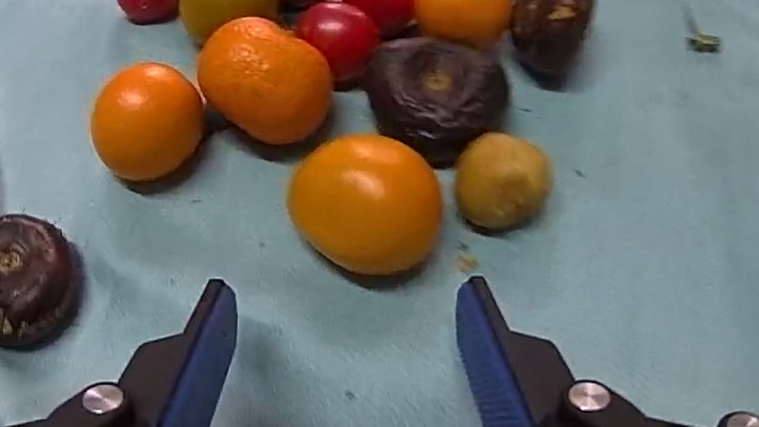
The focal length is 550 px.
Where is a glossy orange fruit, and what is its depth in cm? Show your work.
Position in the image: (271, 82)
Edge pixels: (205, 44), (324, 117)
Span in pixels = sqrt((324 - 205)**2 + (117 - 44)**2) = 140 px
Real span ~ 4.5 cm
Depth = focal length * real span / span in pixels = 550 * 4.5 / 140 = 17.7 cm
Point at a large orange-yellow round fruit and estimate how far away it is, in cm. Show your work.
Position in the image: (366, 200)
Edge pixels: (315, 150), (424, 259)
Span in pixels = sqrt((424 - 315)**2 + (259 - 150)**2) = 154 px
Real span ~ 4.0 cm
Depth = focal length * real span / span in pixels = 550 * 4.0 / 154 = 14.3 cm
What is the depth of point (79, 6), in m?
0.255
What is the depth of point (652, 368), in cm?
12.1
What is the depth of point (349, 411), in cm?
12.4
